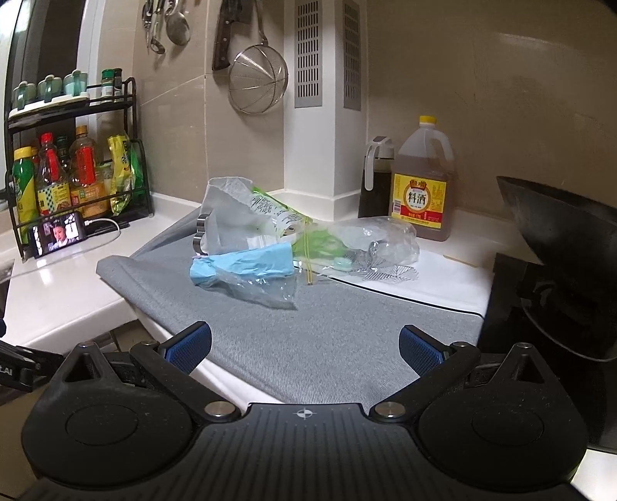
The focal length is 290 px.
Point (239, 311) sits 30.5 cm from the camera.
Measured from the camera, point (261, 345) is 24.9 cm away.
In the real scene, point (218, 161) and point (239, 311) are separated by 36.9 cm, point to point.
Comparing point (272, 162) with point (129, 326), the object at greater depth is point (272, 162).
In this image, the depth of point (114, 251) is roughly 50.1 cm.
